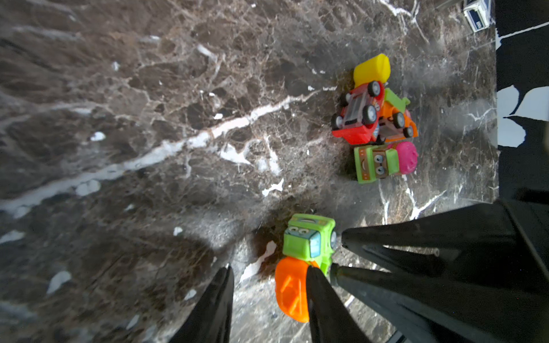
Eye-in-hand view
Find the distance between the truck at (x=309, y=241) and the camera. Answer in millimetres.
107 millimetres
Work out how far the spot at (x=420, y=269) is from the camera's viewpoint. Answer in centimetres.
12.7 centimetres
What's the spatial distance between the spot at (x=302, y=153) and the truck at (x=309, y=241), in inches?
2.4 inches
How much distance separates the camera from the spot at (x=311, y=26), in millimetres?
148 millimetres
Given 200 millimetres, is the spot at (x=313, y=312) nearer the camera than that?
Yes
